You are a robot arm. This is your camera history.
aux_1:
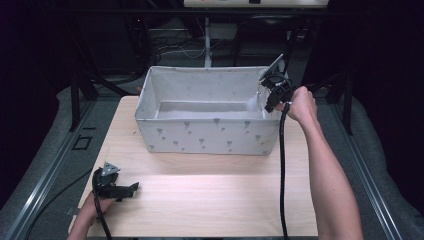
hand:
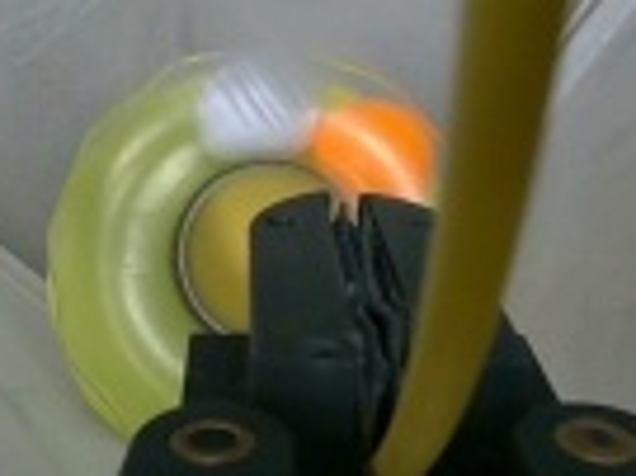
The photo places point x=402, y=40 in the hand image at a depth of 0.301m.
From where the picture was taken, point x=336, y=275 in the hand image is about 0.099m away.
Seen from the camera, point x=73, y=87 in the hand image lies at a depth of 0.289m.
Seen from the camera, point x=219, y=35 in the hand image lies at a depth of 0.294m.
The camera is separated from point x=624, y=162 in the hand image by 0.226m.
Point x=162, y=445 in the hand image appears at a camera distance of 0.074m.
